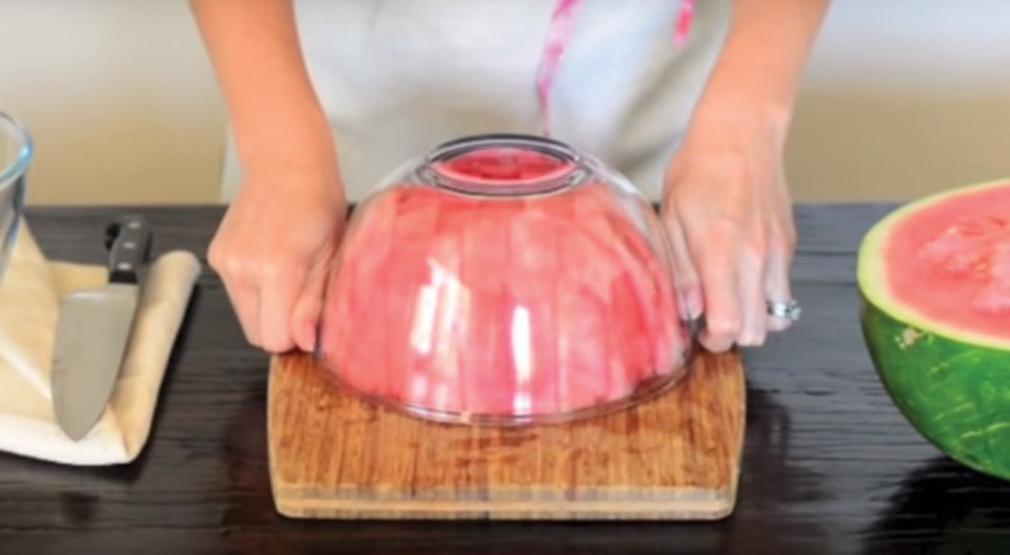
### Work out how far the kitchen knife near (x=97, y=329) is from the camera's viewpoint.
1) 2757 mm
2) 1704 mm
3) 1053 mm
2

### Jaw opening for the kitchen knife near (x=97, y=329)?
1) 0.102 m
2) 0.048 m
2

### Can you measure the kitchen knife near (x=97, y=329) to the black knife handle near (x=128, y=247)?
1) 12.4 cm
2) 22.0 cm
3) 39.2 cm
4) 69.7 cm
1

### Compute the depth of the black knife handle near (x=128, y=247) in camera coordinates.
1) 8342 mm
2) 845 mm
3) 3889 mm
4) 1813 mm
4

